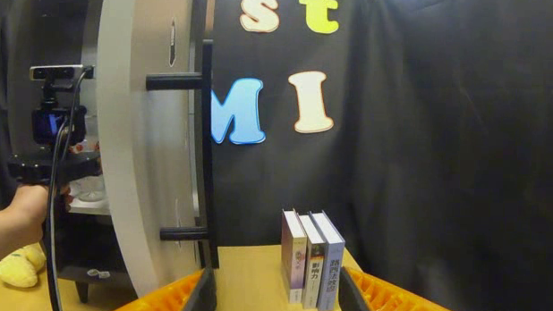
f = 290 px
camera-to-spot at (x=225, y=32) minus camera-to-spot at (x=493, y=251) (centimetres)? Tell me briefly.
Around 40.7 centimeters deeper.
Find out if the spot at (x=267, y=172) is farther than 50 centimeters from the camera
yes
Tell me the distance between the camera and the spot at (x=298, y=21). [centimetres] Tell me briefly.
107.9 centimeters.
checking depth order, the spot at (x=496, y=178) or the spot at (x=326, y=13) nearer the camera? Answer in a sentence.
I'd say the spot at (x=496, y=178).
Depth reading at the spot at (x=332, y=147) (centimetres)? Tell me briefly.
Maybe 106.6 centimeters.
Not the pixel distance, the real one: how far is the spot at (x=225, y=32) from the spot at (x=332, y=147) (centimetres)? Tell me briefly.
Roughly 66.2 centimeters.
